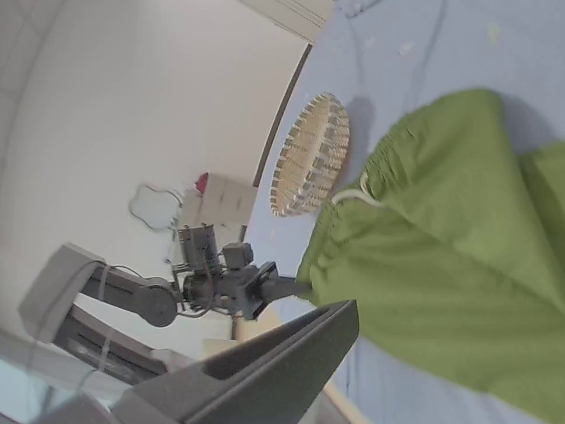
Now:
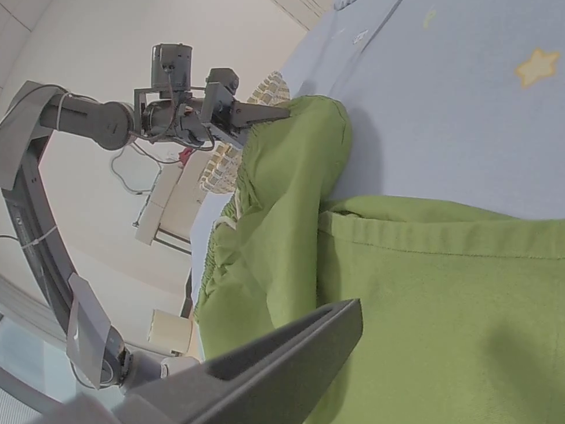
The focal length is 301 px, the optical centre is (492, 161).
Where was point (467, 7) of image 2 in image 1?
[533, 25]
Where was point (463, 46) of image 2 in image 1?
[548, 63]
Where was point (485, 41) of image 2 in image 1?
out of view
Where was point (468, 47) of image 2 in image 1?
[554, 65]
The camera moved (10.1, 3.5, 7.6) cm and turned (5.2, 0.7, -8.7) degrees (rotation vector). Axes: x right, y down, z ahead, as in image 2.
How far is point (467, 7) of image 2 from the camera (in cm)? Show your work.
Same point in image 1: (533, 25)
Lens distortion: too large to triangulate
Depth ≈ 30.8 cm
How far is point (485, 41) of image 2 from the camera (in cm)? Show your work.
Same point in image 1: out of view, so can't triangulate
Depth ≈ 25.0 cm
